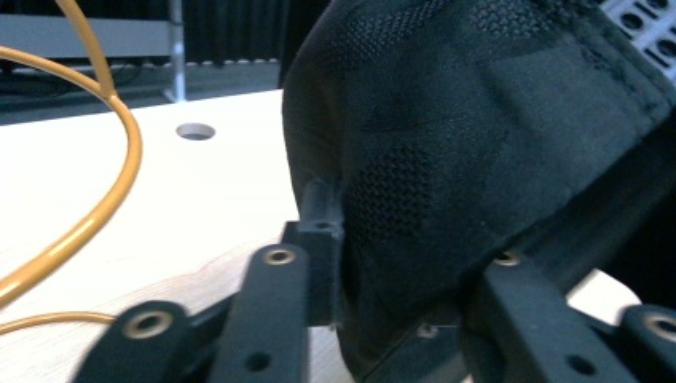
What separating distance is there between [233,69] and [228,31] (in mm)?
279

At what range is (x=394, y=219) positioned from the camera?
3.17 inches

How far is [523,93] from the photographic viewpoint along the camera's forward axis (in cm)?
7.5

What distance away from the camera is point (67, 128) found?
403 millimetres

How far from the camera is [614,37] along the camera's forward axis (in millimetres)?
95

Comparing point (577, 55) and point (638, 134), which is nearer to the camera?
point (638, 134)

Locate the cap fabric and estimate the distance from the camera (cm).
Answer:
(479, 120), 7.6 cm

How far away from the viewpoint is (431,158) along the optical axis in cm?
7.8

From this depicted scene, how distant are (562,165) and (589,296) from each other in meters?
0.375

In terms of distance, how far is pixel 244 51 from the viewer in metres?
2.372

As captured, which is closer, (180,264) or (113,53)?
(180,264)

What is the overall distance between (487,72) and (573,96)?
0.019m

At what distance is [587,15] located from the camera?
0.095 m

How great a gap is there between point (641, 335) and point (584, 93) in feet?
0.163

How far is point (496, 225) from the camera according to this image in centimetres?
7.3

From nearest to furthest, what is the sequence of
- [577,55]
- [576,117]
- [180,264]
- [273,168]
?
[576,117], [577,55], [180,264], [273,168]

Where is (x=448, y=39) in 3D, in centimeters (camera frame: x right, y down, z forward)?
(2.6, -3.5, 8.0)

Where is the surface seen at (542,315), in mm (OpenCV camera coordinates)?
(36, 21, 60)
